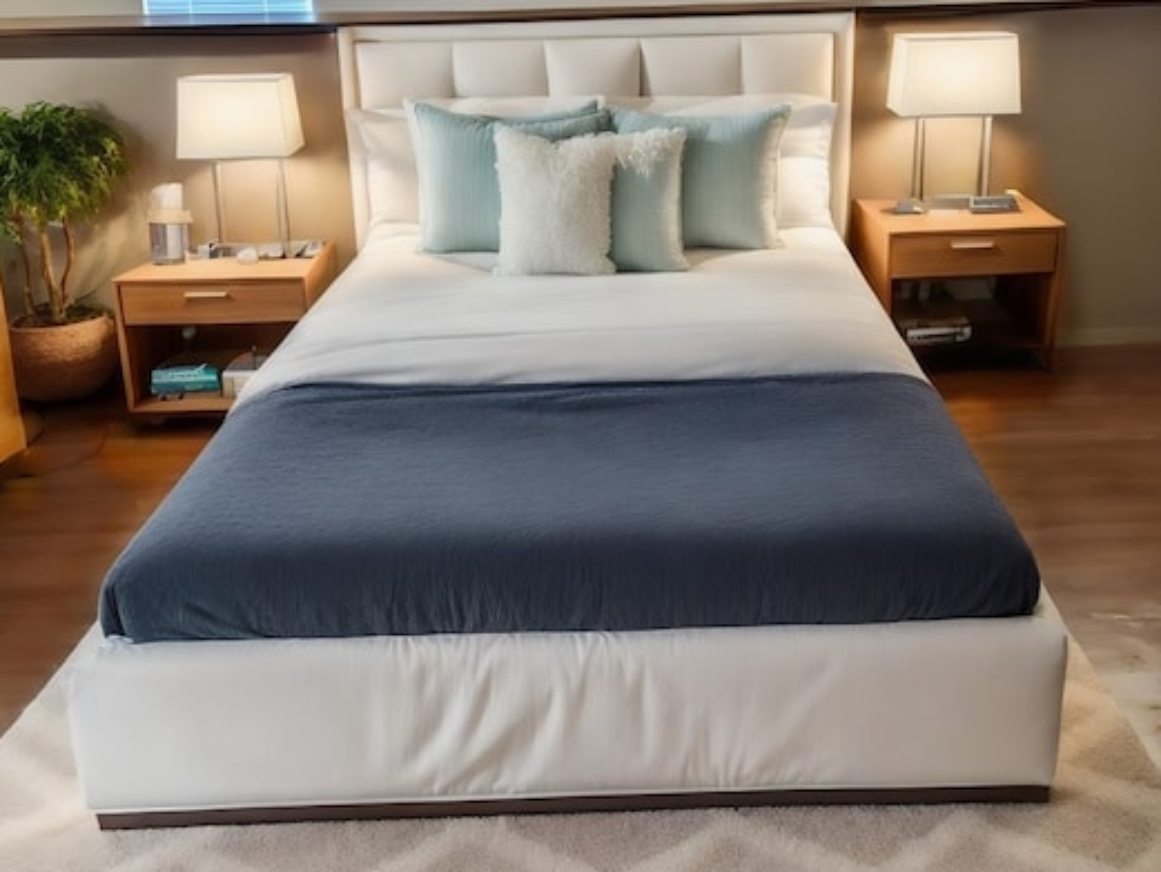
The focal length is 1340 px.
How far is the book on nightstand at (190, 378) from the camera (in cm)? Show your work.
Opposite edges: (149, 383), (222, 376)
True size: about 21.6 cm
Apparent size = sqrt((222 - 149)^2 + (383 - 376)^2) = 73 px
Depth = focal length * true size / apparent size = 1340 * 21.6 / 73 = 396.5 cm
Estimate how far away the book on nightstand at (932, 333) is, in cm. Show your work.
Opposite edges: (902, 334), (972, 330)
True size: about 22.2 cm
Apparent size = sqrt((972 - 902)^2 + (334 - 330)^2) = 70 px
Depth = focal length * true size / apparent size = 1340 * 22.2 / 70 = 425.0 cm
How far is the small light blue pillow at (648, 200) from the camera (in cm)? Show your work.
Opposite edges: (647, 128), (648, 273)
True size: about 37.9 cm
Apparent size = sqrt((648 - 647)^2 + (273 - 128)^2) = 145 px
Depth = focal length * true size / apparent size = 1340 * 37.9 / 145 = 350.2 cm
